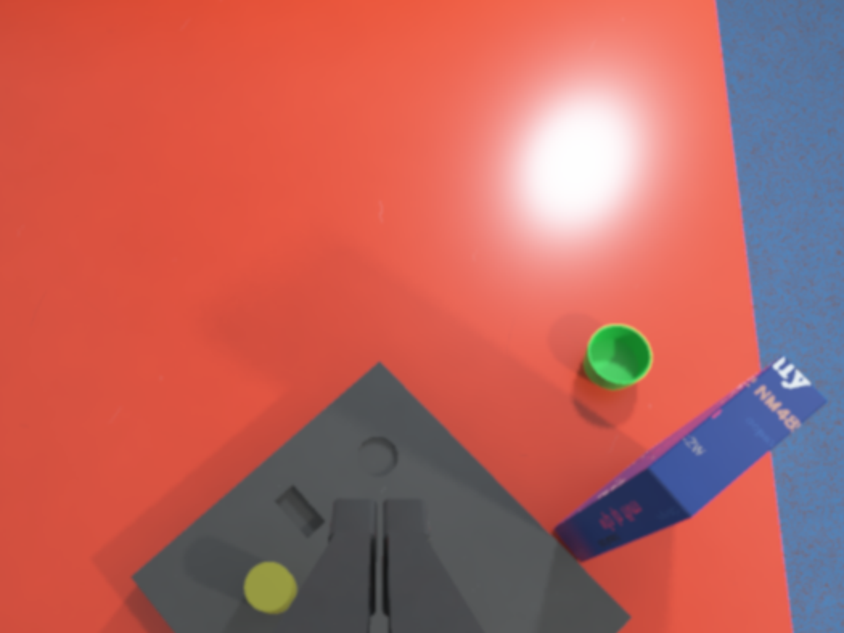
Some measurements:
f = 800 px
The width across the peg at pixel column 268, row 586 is 2.6 centimetres.
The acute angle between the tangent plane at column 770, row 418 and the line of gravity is 90 deg.
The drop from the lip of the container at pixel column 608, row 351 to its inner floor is 1.8 centimetres.
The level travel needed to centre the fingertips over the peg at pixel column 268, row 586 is 5.6 centimetres.
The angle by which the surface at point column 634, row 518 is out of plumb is 0 deg.
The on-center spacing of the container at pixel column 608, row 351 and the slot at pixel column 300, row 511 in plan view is 22.8 centimetres.
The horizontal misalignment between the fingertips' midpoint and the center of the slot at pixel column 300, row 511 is 7.2 centimetres.
